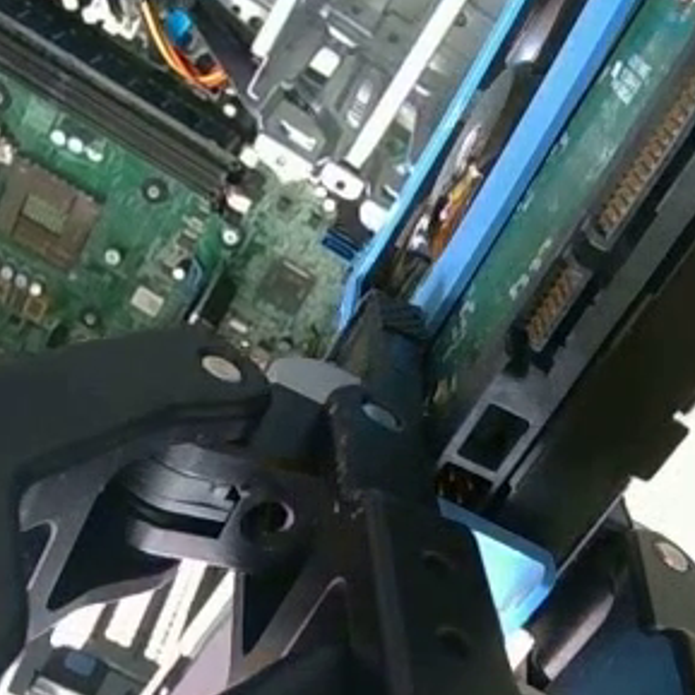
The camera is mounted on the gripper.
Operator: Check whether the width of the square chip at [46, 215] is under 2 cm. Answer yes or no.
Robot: no
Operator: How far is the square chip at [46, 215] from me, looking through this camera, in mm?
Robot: It's 432 mm away.
